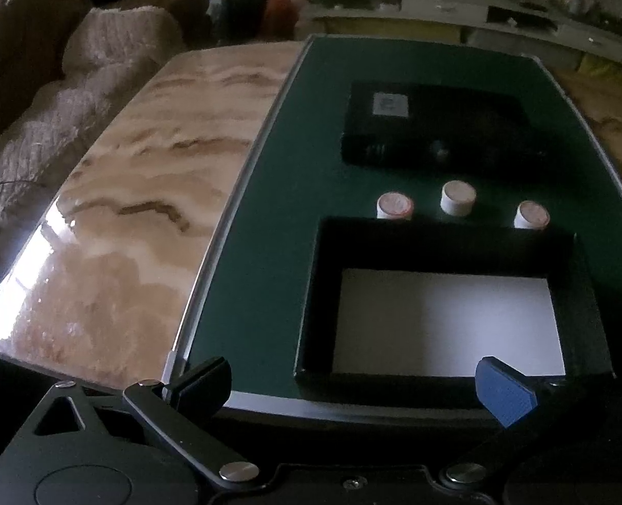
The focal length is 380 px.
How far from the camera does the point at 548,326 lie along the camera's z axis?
321 mm

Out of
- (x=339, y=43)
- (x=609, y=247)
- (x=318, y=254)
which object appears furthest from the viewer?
(x=339, y=43)

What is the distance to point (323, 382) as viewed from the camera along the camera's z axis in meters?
0.267

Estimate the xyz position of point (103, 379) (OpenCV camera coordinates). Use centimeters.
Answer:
(-21.8, 12.6, 34.0)

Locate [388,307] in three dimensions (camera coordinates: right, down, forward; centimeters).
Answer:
(7.3, 5.2, 35.4)

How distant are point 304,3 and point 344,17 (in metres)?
0.263

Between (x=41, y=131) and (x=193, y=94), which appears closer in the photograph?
(x=193, y=94)

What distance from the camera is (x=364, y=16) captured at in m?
1.748

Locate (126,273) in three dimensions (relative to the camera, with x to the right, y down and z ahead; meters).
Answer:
(-0.223, 0.023, 0.425)

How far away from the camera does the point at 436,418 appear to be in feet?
0.925

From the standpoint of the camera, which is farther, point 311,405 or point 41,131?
point 41,131

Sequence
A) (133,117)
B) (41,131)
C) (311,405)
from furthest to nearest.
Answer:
(41,131), (133,117), (311,405)

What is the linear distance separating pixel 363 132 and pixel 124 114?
0.537 m

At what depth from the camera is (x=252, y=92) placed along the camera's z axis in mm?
680

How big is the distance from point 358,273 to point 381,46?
24.70 inches

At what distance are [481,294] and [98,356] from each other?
1.325 ft

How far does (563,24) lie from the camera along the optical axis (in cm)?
148.3

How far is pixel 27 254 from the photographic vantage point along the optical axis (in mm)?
469

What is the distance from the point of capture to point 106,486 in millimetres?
53

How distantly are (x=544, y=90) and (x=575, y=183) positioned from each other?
1.029 feet

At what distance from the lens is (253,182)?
0.489 m

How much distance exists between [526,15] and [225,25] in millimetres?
1647

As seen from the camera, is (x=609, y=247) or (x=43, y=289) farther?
(x=43, y=289)
